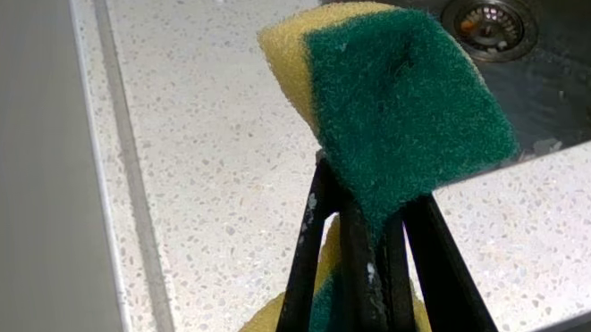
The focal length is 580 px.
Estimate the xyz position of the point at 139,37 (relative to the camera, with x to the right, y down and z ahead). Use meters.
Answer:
(-0.116, -0.095, 0.441)

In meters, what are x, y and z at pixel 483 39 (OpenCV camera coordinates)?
(0.230, -0.155, 0.714)

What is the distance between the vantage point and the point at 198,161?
393mm

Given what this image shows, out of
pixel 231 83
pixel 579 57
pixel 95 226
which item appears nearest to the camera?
pixel 95 226

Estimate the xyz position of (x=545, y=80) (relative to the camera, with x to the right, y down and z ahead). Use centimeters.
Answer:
(29.6, -10.1, 68.3)

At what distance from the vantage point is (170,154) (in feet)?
1.30

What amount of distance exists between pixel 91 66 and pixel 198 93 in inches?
2.97

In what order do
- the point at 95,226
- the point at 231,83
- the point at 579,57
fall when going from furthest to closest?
the point at 579,57 → the point at 231,83 → the point at 95,226

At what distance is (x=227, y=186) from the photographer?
386mm

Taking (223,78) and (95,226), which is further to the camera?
(223,78)

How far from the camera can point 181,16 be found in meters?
0.45

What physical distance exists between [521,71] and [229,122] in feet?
1.41

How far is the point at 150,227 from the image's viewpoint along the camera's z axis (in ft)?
1.21

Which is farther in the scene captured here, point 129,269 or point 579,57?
point 579,57

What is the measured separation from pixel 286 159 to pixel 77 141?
13.7 centimetres

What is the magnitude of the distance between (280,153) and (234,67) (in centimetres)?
8.0

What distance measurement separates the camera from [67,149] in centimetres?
28.8

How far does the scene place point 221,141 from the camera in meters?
0.40

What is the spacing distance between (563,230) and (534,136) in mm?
320

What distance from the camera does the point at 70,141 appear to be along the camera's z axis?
30.0 cm

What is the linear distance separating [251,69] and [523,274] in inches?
9.15

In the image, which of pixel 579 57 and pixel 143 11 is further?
pixel 579 57

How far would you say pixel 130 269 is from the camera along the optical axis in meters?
0.31
